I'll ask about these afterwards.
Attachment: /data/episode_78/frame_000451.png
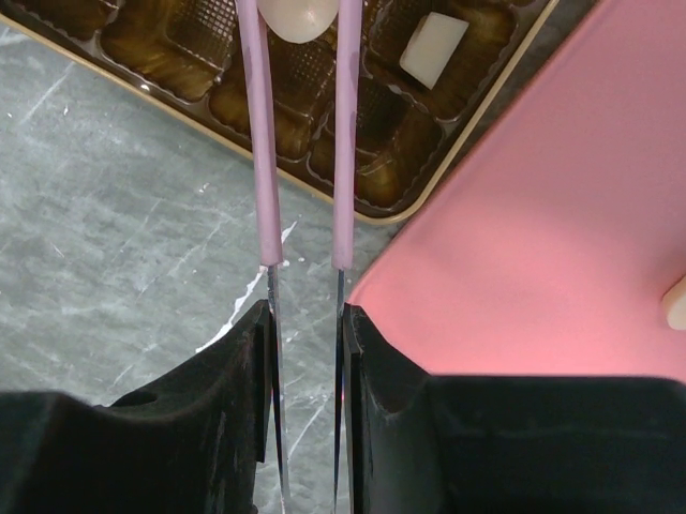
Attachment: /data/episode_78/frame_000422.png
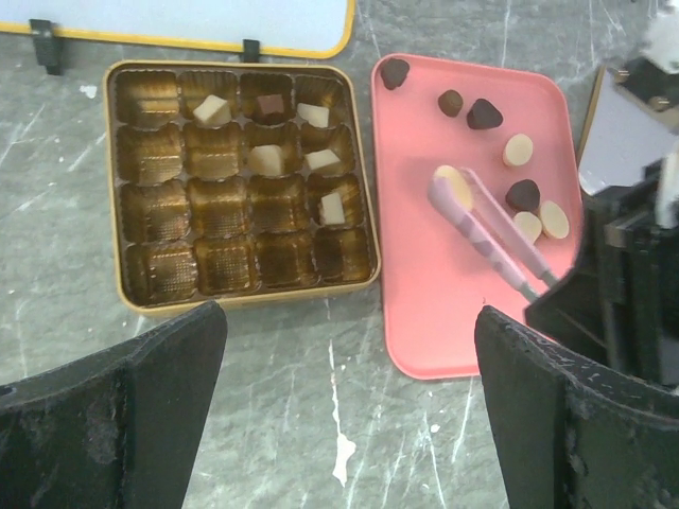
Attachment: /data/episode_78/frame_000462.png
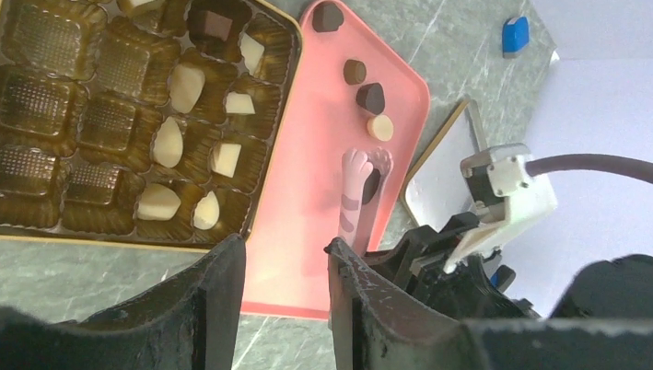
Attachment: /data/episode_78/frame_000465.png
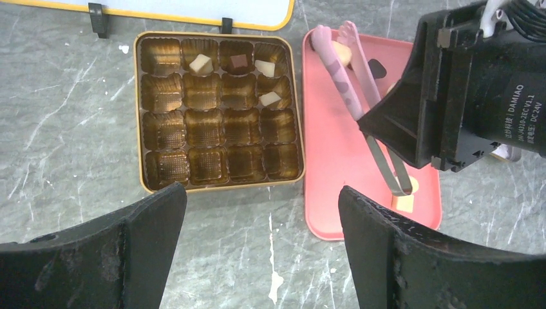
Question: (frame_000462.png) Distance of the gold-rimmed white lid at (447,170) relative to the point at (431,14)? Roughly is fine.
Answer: 22 cm

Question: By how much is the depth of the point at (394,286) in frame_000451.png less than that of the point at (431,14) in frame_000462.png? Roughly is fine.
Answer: 23 cm

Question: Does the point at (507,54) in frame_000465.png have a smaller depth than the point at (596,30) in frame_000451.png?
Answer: yes

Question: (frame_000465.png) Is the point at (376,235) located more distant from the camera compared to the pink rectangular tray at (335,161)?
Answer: no

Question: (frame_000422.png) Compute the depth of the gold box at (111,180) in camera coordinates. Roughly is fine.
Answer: 31 cm

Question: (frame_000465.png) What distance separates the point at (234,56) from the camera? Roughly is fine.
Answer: 34 cm

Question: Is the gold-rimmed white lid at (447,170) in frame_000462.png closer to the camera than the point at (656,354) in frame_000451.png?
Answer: no

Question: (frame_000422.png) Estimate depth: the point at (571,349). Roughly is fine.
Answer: 25 cm

